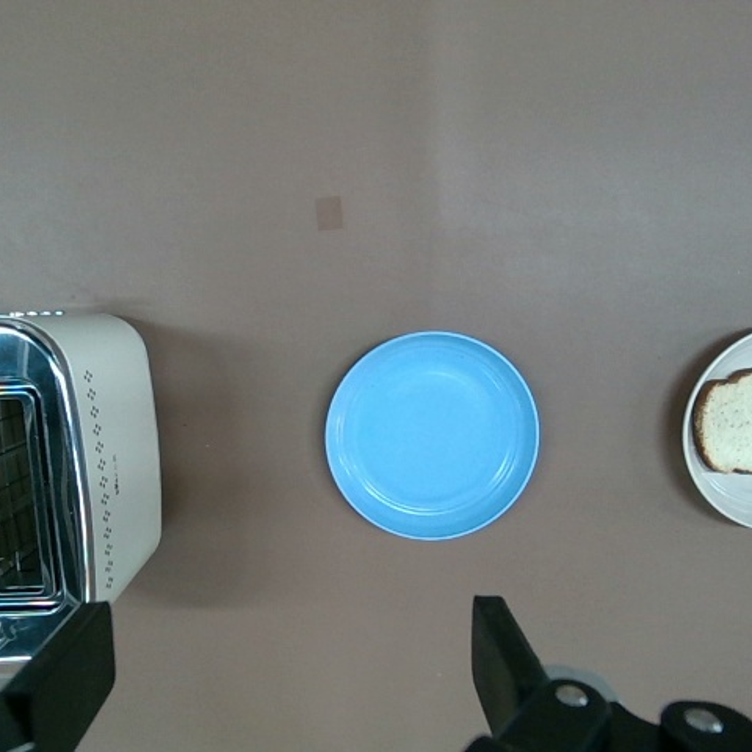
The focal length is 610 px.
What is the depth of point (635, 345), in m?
0.571
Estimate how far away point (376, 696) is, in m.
0.623
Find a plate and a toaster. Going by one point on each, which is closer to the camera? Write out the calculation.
Plate: at (433, 419), depth ≈ 57.8 cm
Toaster: at (39, 392), depth ≈ 40.5 cm
Depths: 40.5 < 57.8
Closer to the camera: toaster
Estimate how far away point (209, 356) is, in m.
0.581
